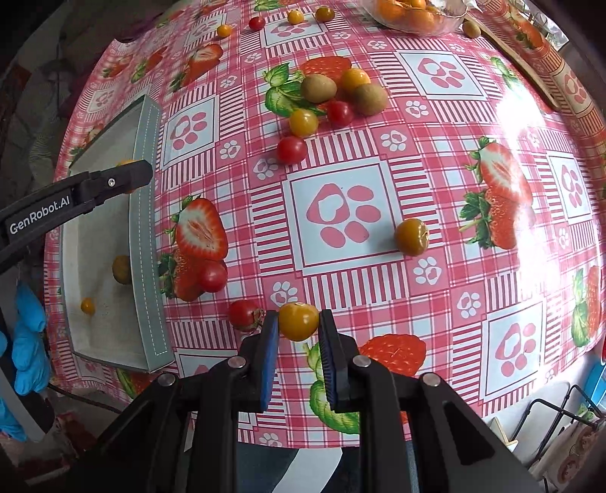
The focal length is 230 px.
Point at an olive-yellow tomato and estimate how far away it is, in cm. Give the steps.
Pixel: (297, 319)
Endpoints: (298, 302), (298, 341)
Size in the image = 341 - 302 = 39 px
Physical size ≈ 2.0 cm
Distance from the camera = focal length * physical size / size in the image = 230 * 2.0 / 39 = 11.8 cm
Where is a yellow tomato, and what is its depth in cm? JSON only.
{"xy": [352, 77], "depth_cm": 13.3}
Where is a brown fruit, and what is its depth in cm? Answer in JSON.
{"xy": [369, 96], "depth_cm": 12.6}
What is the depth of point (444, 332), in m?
0.13
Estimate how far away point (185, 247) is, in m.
0.18
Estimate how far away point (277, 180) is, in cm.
16.3
